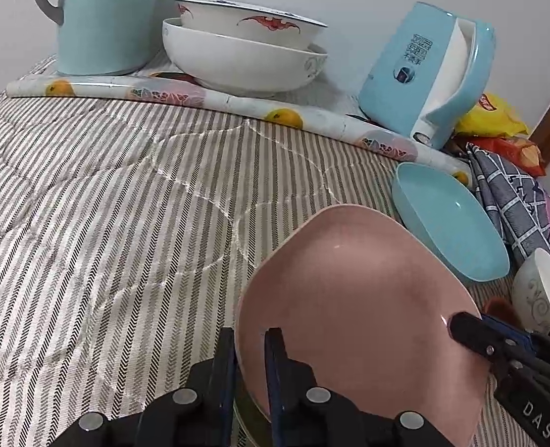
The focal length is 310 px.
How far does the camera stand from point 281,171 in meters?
0.258

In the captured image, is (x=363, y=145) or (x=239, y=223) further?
(x=363, y=145)

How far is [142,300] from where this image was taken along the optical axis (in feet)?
0.498

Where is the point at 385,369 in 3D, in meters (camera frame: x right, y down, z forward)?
(0.065, 0.081, 0.152)

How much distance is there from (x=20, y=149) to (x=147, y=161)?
12.9 cm

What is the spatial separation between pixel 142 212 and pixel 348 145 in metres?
0.232

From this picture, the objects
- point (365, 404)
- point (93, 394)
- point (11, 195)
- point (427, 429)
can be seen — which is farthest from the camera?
point (11, 195)

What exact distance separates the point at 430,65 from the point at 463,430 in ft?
1.205

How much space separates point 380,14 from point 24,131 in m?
0.492

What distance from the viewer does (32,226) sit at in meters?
0.157

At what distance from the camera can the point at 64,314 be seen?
0.131m

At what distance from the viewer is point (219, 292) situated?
0.557ft

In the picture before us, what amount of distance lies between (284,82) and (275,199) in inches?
5.42

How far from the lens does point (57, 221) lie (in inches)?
6.55

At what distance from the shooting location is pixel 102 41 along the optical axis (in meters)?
0.258

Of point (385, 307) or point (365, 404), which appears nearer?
point (365, 404)

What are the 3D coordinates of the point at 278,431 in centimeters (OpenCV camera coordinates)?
(0.2, 5.3, 6.5)

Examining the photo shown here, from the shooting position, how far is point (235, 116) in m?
0.298

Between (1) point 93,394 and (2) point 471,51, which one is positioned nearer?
(1) point 93,394

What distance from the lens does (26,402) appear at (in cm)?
9.3

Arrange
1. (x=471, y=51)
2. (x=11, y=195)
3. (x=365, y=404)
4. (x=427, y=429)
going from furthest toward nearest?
(x=471, y=51), (x=11, y=195), (x=365, y=404), (x=427, y=429)

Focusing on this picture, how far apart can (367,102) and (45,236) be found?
39.7cm

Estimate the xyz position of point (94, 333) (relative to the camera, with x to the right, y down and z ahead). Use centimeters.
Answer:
(-9.4, 5.6, 13.1)
